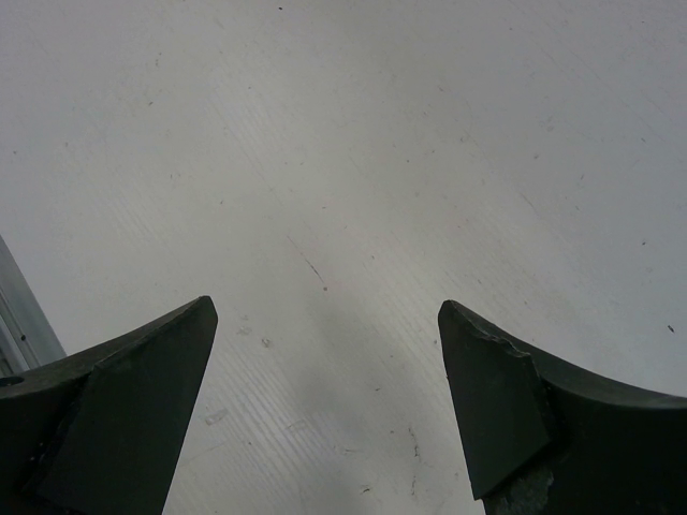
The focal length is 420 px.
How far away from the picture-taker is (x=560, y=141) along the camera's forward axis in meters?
0.265

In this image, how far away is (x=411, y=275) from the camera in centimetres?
25.4

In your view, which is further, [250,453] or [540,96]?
[540,96]

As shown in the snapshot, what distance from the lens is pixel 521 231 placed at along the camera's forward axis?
0.255m

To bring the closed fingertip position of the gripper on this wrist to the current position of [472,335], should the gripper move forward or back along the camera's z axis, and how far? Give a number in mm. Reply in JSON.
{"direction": "back", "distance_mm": 36}

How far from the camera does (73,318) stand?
264 mm

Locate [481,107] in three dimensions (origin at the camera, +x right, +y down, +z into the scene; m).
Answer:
(0.090, -0.103, 0.275)

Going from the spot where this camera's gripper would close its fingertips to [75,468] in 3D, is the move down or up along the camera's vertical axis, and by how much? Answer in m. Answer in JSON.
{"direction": "down", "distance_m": 0.019}

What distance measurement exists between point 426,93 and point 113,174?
0.719ft

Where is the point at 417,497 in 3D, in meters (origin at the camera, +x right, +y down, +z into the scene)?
(0.040, 0.127, 0.227)

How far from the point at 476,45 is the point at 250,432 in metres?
0.289

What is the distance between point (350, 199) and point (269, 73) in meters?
0.111

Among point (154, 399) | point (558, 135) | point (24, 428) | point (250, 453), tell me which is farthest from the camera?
point (558, 135)

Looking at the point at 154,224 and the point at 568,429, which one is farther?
the point at 154,224

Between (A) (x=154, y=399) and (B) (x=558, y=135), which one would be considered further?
(B) (x=558, y=135)

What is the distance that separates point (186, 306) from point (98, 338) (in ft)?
0.544

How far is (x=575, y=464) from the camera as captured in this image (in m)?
0.064

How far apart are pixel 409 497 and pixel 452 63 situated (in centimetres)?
27.2

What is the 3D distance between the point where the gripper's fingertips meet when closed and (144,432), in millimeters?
70

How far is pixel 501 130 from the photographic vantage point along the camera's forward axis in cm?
27.0

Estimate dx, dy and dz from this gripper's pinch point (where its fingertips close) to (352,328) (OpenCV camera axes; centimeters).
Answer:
(1.1, 2.2, 10.0)

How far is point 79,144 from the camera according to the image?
0.292m

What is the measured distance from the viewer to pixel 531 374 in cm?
8.2

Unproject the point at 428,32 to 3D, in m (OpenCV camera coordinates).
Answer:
(0.059, -0.161, 0.290)

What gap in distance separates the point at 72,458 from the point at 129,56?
318 millimetres

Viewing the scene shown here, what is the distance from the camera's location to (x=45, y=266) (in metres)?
0.273

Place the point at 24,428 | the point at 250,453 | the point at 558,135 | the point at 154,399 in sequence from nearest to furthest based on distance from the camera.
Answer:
the point at 24,428 → the point at 154,399 → the point at 250,453 → the point at 558,135
